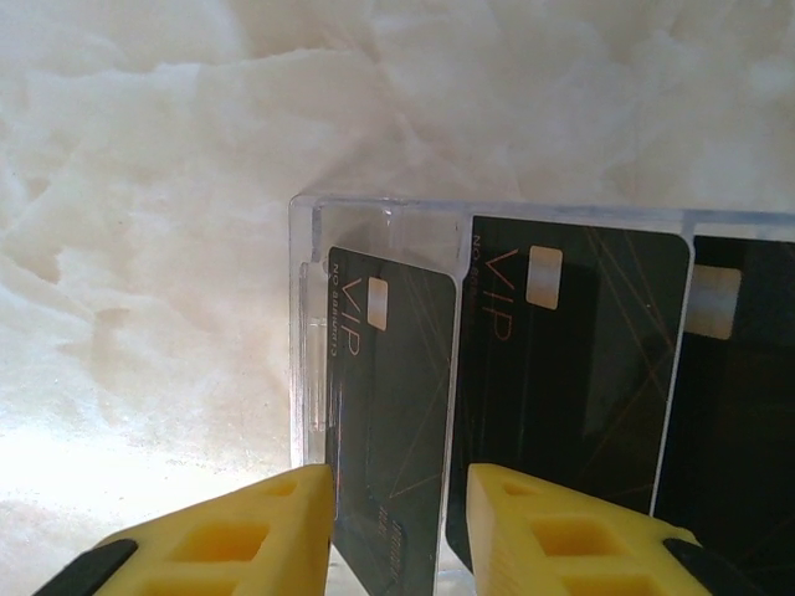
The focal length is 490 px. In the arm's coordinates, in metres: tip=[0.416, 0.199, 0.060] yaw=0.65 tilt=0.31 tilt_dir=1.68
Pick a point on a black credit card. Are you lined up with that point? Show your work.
Black credit card: at (727, 481)
Going straight down, the gripper lands at: (388, 447)
Gap right in the picture ≈ 0.046 m
Gap up in the picture ≈ 0.011 m (measured parallel to the ground, though from here the point appears below the landing spot)
Picture right, in the arm's axes = (cos(yaw), sin(yaw)) = (cos(0.65), sin(0.65)) = (0.796, 0.605)
Picture up, in the arm's axes = (-sin(yaw), cos(yaw)) = (-0.605, 0.796)
Move = gap right × picture right + gap up × picture up = 0.046 × (0.796, 0.605) + 0.011 × (-0.605, 0.796) = (0.030, 0.037) m
New position = tip + move = (0.416, 0.199) + (0.030, 0.037) = (0.446, 0.236) m
Length of the move = √(0.030² + 0.037²) = 0.048 m
Lined up (within 0.02 m)? 0.048 ≥ 0.02, so no
